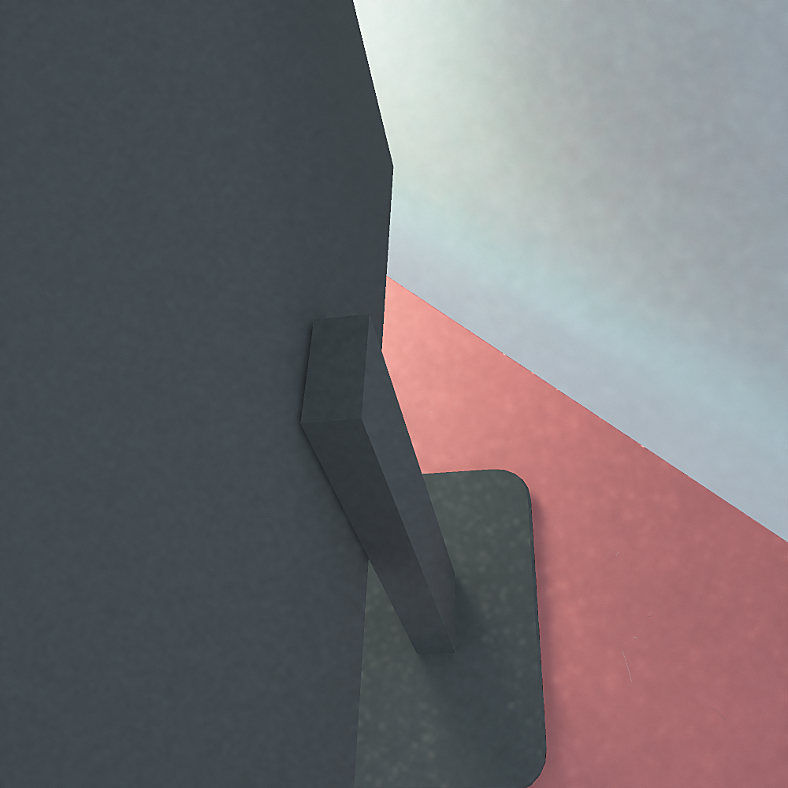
Tell me the distance from the camera to the monitor at (229, 429). 10.4 in.
Between pixel (496, 610) and pixel (328, 282), which is nearer the lens? Pixel (328, 282).
how far is it pixel (393, 772) to the monitor at (229, 429) 13.0 in.
